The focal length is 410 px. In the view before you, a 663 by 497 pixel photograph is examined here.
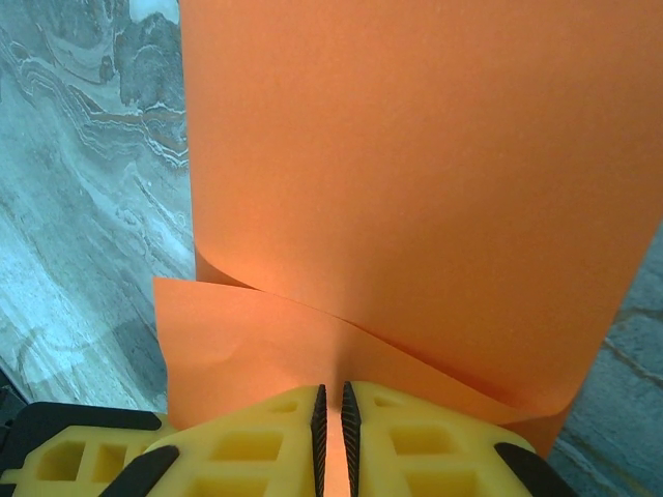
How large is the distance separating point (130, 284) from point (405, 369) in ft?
0.38

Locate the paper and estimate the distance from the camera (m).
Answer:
(414, 155), 0.066 m

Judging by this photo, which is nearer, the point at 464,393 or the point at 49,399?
the point at 464,393

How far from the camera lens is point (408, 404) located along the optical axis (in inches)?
3.03

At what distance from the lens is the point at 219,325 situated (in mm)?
110

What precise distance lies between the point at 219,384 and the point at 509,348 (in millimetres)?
86

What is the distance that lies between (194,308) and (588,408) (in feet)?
0.31

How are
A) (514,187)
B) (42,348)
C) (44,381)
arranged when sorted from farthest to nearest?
1. (44,381)
2. (42,348)
3. (514,187)

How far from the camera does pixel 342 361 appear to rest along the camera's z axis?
90 millimetres

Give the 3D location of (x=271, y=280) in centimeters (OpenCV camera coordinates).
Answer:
(-1.4, 0.7, 9.6)

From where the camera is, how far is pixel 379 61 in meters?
0.07

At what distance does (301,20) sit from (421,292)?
0.05 meters

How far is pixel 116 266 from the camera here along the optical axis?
155 millimetres

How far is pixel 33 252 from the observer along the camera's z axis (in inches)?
8.56

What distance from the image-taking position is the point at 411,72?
6.2 centimetres

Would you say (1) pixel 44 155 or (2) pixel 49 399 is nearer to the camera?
(1) pixel 44 155

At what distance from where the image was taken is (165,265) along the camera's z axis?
0.13 metres

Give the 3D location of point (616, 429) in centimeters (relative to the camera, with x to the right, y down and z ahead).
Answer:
(4.3, 2.7, 6.0)
